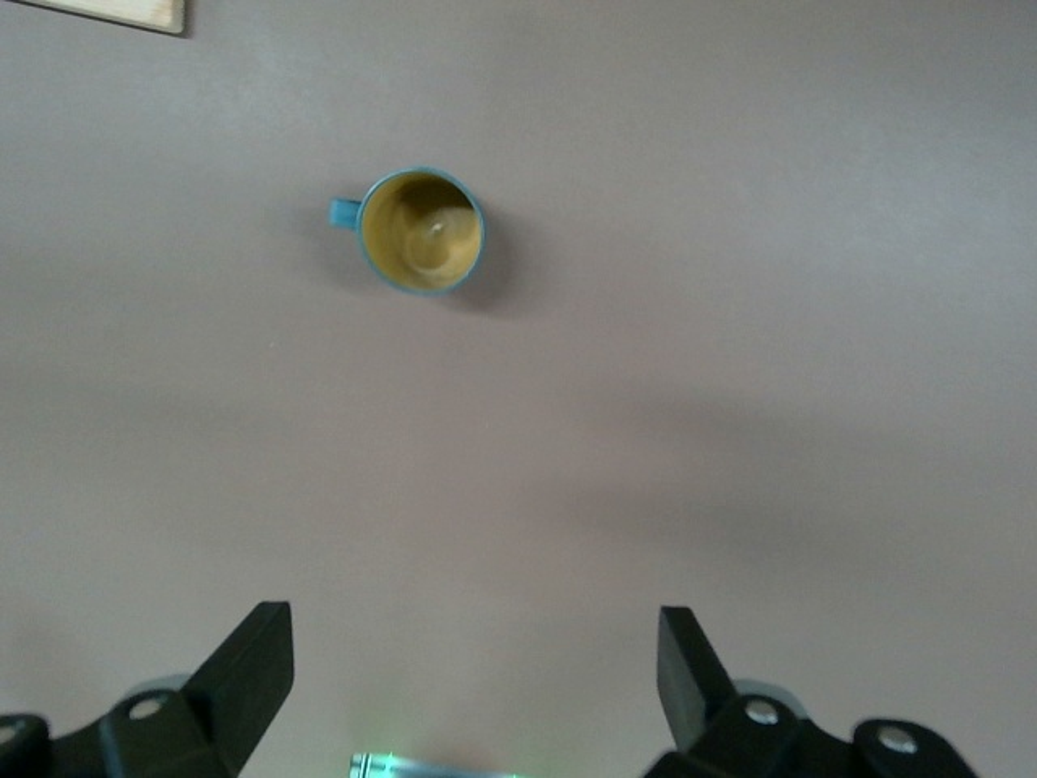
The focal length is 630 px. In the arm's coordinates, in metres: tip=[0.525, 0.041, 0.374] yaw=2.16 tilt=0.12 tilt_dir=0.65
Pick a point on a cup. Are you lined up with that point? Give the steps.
Cup: pixel (418, 226)
Spot straight below the gripper: (501, 355)
Error right in the picture: about -0.064 m
Error up in the picture: about 0.108 m
Picture right, in the arm's axes = (cos(yaw), sin(yaw)) = (cos(2.16), sin(2.16)) = (-0.556, 0.831)
Picture up, in the arm's axes = (-sin(yaw), cos(yaw)) = (-0.831, -0.556)
Move = error right * picture right + error up * picture up = -0.064 * (-0.556, 0.831) + 0.108 * (-0.831, -0.556) = (-0.054, -0.113) m
Target = tip + move = (0.525, 0.041) + (-0.054, -0.113) = (0.471, -0.072) m
Distance to move = sqrt((-0.054)^2 + (-0.113)^2) = 0.125 m
Lined up (within 0.02 m)? 0.125 >= 0.02, so no
